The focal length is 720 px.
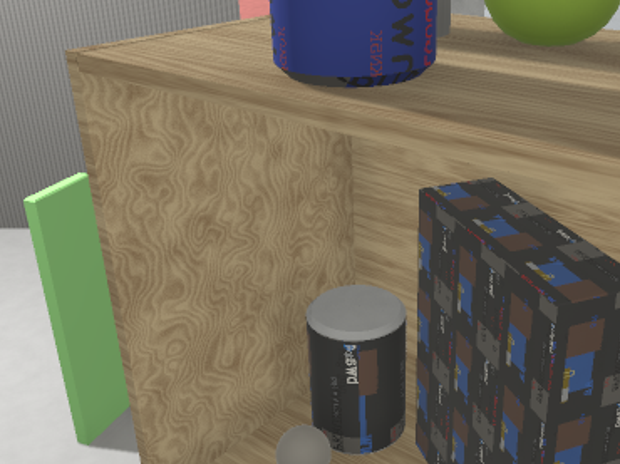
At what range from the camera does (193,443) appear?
0.53m

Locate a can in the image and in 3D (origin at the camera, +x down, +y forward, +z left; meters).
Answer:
[357,367], at (0.096, 0.510, -0.034)

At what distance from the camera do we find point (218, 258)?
504mm

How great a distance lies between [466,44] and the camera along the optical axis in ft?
1.25

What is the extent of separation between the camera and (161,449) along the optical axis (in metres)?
0.51

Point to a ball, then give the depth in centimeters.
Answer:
(304, 454), 50.7 centimeters

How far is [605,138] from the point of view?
0.23 meters

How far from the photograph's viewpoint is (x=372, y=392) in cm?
52.1

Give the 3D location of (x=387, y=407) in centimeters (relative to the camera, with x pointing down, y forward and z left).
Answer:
(13.0, 53.3, -5.8)

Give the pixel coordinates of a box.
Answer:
(525, 384)

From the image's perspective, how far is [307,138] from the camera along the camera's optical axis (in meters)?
0.54

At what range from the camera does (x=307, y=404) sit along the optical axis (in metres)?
0.61
